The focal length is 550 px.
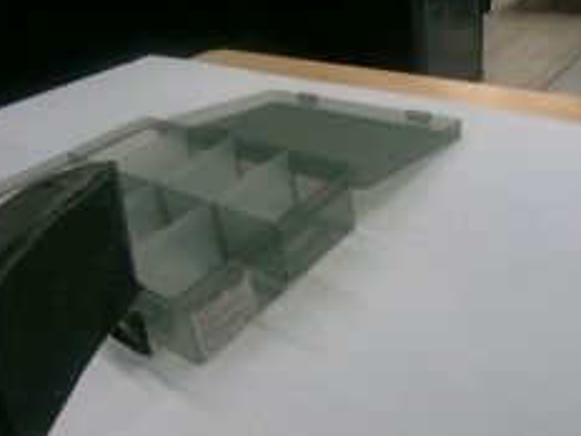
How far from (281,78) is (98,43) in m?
0.41

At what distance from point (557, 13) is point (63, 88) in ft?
10.62

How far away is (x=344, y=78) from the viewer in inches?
23.42

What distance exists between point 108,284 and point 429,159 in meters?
0.34

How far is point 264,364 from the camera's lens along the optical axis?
0.825 feet

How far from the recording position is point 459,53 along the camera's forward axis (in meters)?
1.98

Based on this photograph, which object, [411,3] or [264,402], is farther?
[411,3]

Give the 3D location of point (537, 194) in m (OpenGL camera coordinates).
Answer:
(0.154, 0.015, -0.324)

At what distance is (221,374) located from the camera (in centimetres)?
25.0

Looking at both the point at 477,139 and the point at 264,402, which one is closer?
the point at 264,402

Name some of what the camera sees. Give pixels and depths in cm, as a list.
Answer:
- box (216, 201): 29.6 cm

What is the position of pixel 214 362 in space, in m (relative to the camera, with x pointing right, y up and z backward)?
(-0.034, -0.065, -0.258)

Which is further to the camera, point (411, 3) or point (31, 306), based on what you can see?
point (411, 3)

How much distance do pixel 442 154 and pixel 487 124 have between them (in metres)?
0.06

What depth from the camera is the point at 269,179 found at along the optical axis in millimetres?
328

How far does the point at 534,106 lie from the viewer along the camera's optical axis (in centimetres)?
46.3

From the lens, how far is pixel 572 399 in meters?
0.20

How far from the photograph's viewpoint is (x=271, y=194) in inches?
13.16
